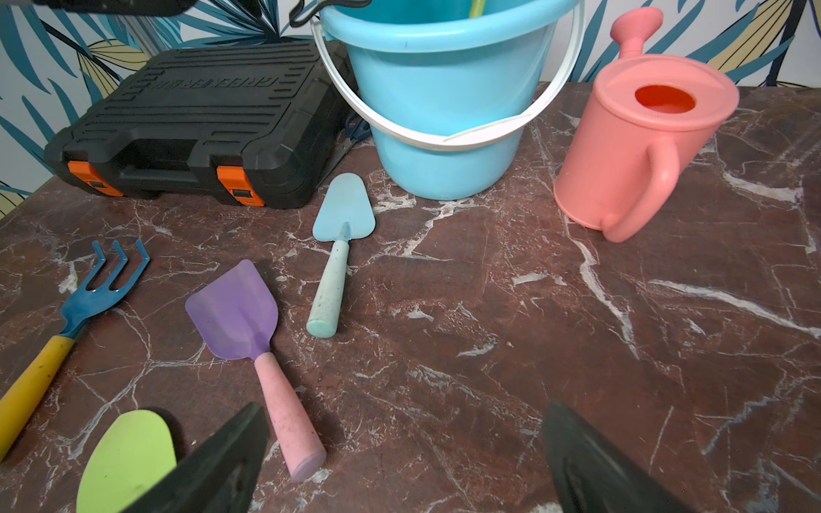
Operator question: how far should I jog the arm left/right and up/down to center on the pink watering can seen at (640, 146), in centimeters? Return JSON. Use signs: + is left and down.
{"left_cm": -18, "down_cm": -6}
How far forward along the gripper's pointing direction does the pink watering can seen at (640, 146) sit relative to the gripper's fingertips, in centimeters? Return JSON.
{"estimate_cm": 18}
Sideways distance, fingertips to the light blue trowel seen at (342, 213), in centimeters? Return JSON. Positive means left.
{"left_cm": 7}
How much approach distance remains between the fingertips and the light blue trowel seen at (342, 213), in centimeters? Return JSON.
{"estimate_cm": 26}
